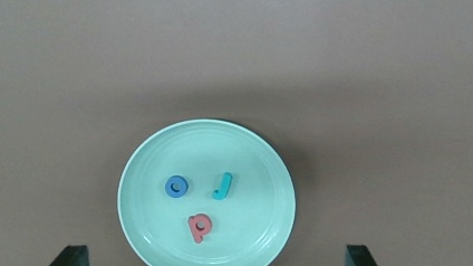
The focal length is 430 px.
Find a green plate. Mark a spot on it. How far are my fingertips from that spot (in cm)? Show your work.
Where the fingertips would meet: pixel (218, 254), depth ≈ 16.4 cm
Green plate: pixel (195, 150), depth ≈ 49.1 cm
Forward = object depth - fingertip depth = 49.1 - 16.4 = 32.7 cm
Right of the fingertips ≈ -4.6 cm
Down from the fingertips ≈ 0.5 cm
Straight-line distance = √(forward² + right² + down²) = √(32.7² + (-4.6)² + 0.5²) = 33.0 cm
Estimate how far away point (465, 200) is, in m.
0.50
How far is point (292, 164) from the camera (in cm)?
49.7
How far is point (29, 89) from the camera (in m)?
0.49
